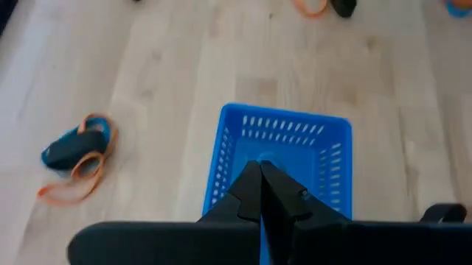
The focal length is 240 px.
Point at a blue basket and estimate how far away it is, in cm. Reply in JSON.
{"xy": [299, 140], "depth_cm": 24.5}
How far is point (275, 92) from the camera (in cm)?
27.6
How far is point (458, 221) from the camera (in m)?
0.219
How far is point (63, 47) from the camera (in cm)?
29.1
